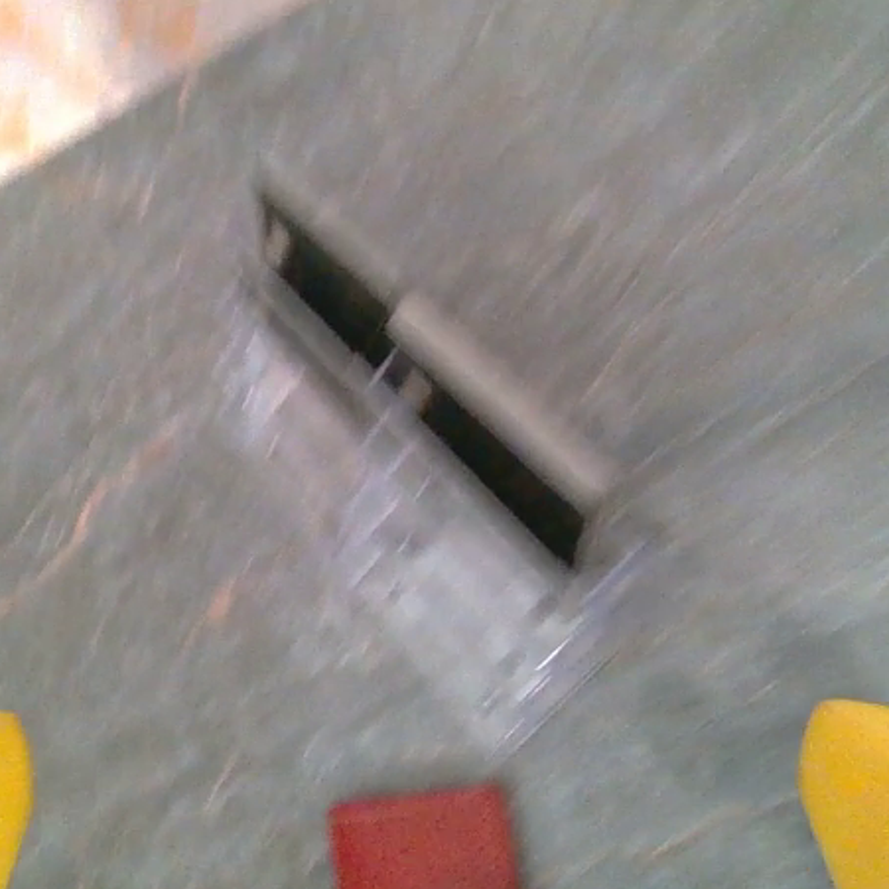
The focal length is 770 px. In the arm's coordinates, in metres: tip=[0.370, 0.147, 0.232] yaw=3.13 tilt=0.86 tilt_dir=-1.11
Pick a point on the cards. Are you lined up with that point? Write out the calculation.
Cards: pixel (487, 389)
Where the gripper would land if it went straight down: (686, 699)
Error right in the image ≈ -0.027 m
Error up in the image ≈ 0.084 m
Image right, in the arm's axes = (cos(yaw), sin(yaw)) = (cos(3.13), sin(3.13)) = (-1.000, 0.012)
Image up, in the arm's axes = (-sin(yaw), cos(yaw)) = (-0.012, -1.000)
Move = error right * image right + error up * image up = -0.027 * (-1.000, 0.012) + 0.084 * (-0.012, -1.000) = (0.026, -0.084) m
Goal = tip + move = (0.370, 0.147) + (0.026, -0.084) = (0.396, 0.063) m
Length of the move = sqrt(0.026^2 + (-0.084)^2) = 0.088 m
Lined up (within 0.02 m)? 0.088 >= 0.02, so no
